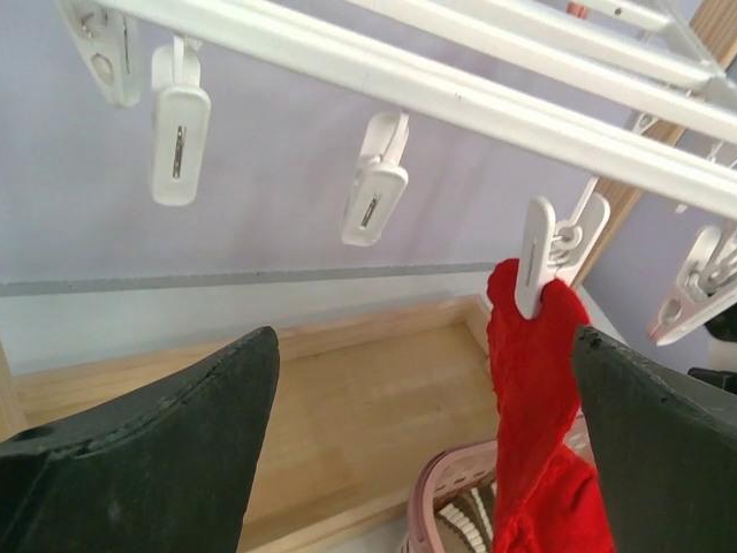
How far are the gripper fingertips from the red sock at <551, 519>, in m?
0.12

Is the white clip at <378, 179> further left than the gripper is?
yep

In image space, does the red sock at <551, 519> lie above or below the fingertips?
below

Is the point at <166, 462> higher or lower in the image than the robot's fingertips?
lower

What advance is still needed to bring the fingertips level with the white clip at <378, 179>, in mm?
52

